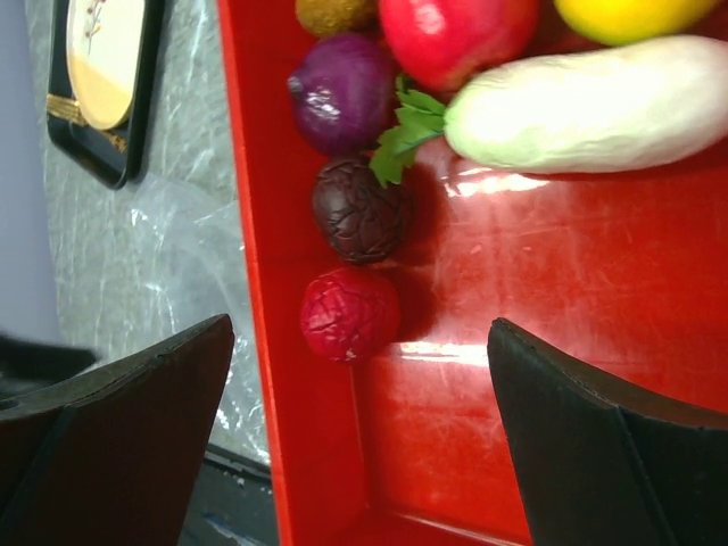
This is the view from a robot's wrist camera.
Prompt: Find the true width of the food near 353,313. Answer in centimeters.
Response: 6.2 centimetres.

Prompt: How much distance lies between the food near 353,313 and the white radish near 592,102, point to point (centimeters)?
Response: 16.2 centimetres.

Prompt: Depth estimate for the food near 353,313, please. Answer in centimeters.
Response: 26.6 centimetres.

